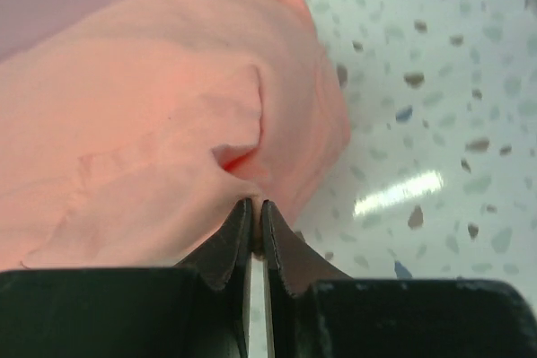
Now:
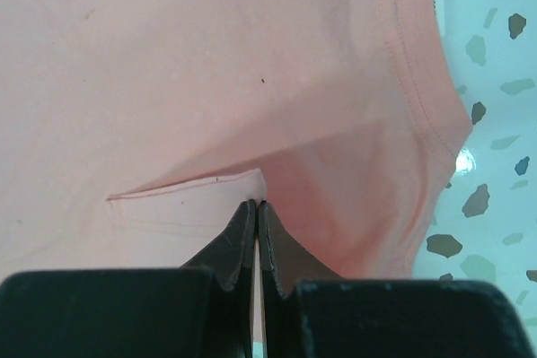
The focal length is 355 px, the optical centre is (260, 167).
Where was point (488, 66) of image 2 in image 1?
[461, 254]
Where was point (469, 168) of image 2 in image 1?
hidden
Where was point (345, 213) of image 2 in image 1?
hidden
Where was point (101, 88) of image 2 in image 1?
hidden
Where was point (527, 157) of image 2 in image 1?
hidden
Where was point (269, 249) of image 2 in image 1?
on the gripper
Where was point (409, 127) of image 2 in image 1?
hidden
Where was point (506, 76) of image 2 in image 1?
[473, 260]
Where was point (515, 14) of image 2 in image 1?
[471, 225]
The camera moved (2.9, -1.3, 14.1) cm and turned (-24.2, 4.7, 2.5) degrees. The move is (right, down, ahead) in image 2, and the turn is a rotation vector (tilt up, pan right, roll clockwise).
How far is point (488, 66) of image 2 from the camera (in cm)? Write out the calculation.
In image 1: (461, 254)
Lens distortion: small
Without the rotation = (461, 254) rotated by (24.2, -4.7, -2.5) degrees = (423, 93)
Parallax in x = 423 - 488 = -65 px
Pixels from centre = 423 - 260 = 163 px
Depth = (focal length × move right - pixels from centre × move ahead) / parallax = (355 × 2.9 - 163 × 14.1) / (-65) = (1029.5 - 2298.3) / (-65) = -1268.8 / (-65) = 19.5 cm
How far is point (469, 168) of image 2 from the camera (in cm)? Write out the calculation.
In image 1: hidden, so can't triangulate
Depth ≈ 21.0 cm
